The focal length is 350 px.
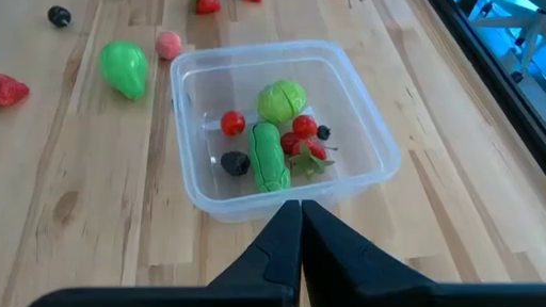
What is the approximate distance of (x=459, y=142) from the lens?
15.19 inches

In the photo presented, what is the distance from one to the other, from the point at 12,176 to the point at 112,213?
10.3 cm

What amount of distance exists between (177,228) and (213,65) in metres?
0.158

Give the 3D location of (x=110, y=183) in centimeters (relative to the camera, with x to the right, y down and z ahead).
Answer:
(-14.9, 2.8, 31.6)

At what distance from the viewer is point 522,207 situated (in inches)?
13.55

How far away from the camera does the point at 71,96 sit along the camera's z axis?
0.372m

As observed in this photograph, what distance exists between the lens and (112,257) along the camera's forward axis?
278 mm

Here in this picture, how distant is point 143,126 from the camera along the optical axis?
358 millimetres

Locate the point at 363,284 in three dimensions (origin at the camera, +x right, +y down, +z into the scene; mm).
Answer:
(15, 22, 59)

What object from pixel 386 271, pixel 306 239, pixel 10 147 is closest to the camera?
pixel 386 271

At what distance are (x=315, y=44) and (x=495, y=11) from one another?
2.393 metres

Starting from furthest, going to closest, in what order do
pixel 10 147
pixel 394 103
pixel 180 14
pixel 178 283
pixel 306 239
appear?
pixel 180 14 → pixel 394 103 → pixel 10 147 → pixel 178 283 → pixel 306 239

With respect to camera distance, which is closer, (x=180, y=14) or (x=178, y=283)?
(x=178, y=283)

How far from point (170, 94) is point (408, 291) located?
1.247 feet

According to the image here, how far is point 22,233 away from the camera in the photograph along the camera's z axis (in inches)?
11.09

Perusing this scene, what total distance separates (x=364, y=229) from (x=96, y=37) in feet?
1.277

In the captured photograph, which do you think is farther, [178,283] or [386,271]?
[178,283]

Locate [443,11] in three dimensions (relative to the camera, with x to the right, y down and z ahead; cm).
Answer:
(25.9, -21.7, 52.8)

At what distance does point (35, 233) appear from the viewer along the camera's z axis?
0.283 m

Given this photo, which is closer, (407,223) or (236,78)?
(407,223)

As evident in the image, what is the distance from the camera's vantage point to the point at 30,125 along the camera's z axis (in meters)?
0.345

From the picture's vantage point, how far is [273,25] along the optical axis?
479 mm

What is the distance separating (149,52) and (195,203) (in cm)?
25.9
